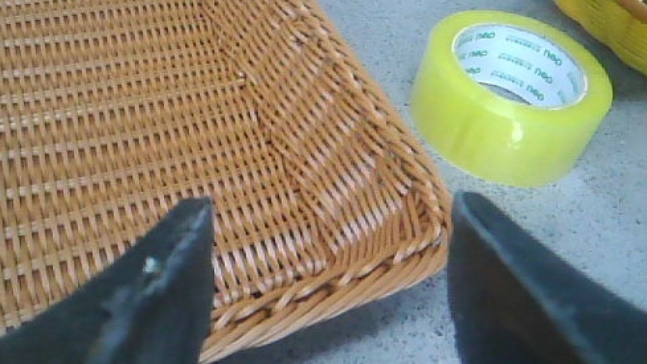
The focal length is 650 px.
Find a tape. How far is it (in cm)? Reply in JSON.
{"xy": [516, 80], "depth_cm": 43.3}
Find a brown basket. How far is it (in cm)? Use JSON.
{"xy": [122, 53], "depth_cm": 37.3}
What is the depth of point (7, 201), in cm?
28.9
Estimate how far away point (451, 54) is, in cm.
37.8
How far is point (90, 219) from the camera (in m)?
0.29
